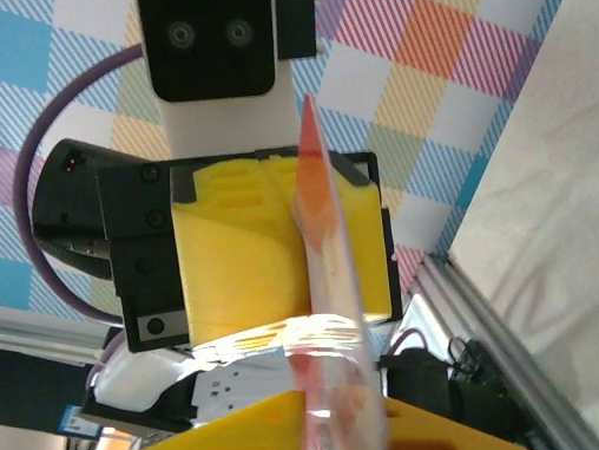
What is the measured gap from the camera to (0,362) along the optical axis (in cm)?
86.1

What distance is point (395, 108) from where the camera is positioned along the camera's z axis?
26.59 inches

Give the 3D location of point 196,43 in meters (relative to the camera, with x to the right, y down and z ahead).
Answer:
(-0.033, -0.058, 0.151)

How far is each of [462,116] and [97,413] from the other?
0.606 metres

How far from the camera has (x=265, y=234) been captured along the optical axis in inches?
3.82

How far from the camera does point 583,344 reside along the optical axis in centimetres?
41.1

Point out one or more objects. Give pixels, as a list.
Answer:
- credit card (327, 252)

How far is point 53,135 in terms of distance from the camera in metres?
0.657

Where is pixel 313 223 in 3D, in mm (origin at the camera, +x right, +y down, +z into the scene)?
(3, 0, 87)

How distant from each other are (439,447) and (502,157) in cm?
61.2

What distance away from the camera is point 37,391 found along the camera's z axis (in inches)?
33.62

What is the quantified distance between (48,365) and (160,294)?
866mm

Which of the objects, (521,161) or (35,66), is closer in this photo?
(521,161)

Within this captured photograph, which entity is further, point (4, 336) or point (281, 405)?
point (4, 336)

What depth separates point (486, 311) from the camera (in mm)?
565

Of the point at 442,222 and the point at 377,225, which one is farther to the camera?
the point at 442,222

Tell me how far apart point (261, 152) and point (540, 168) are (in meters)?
0.476

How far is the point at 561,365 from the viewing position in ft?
1.402
